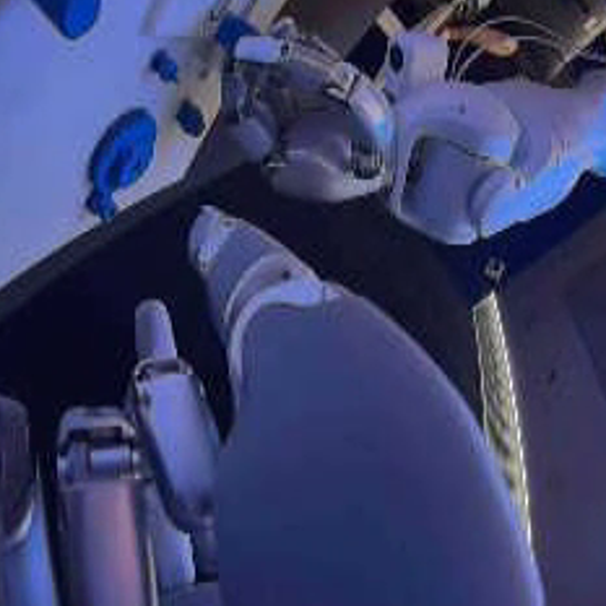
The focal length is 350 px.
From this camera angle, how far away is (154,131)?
0.248 meters

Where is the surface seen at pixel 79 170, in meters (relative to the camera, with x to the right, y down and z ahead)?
(-0.154, -0.082, 0.212)

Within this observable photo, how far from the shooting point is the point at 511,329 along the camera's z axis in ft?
7.219

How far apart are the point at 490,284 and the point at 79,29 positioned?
2779mm

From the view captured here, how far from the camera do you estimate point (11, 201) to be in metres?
0.161

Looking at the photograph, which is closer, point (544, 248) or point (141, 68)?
point (141, 68)

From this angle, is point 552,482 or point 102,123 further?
point 552,482

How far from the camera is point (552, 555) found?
1.171m

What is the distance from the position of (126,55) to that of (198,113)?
4.42 inches

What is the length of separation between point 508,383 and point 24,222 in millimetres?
2307

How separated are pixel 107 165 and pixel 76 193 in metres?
0.034

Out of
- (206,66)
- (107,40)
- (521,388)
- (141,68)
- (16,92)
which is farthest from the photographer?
(521,388)

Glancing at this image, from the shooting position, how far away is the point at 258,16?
0.875 ft

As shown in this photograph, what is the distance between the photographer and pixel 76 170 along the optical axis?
208 mm

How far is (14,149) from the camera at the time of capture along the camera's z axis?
13.9 cm

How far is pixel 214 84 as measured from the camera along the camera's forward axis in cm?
30.7

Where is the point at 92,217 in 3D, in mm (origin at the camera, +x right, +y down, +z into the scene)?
(-183, -67, 274)

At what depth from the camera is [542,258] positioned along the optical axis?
2.329 meters

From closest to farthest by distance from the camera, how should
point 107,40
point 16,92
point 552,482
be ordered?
point 16,92 < point 107,40 < point 552,482

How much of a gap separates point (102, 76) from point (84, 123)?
28mm

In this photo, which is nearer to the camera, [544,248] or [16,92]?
[16,92]

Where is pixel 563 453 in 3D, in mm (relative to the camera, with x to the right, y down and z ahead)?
(1321, 535, 1432)

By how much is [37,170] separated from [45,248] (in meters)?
0.081
